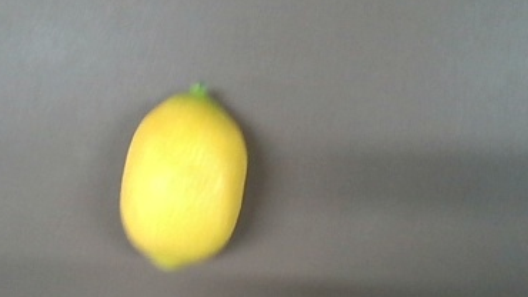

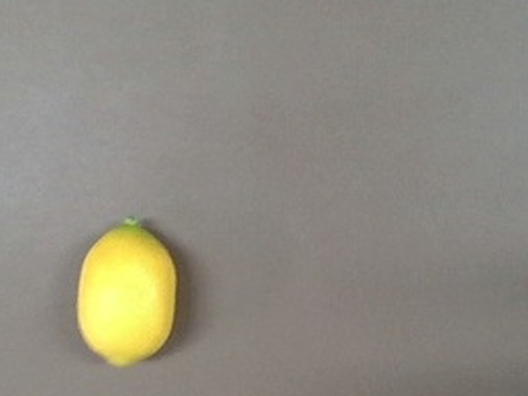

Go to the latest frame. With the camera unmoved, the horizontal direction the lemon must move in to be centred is right.
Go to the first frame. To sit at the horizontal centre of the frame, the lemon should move right.
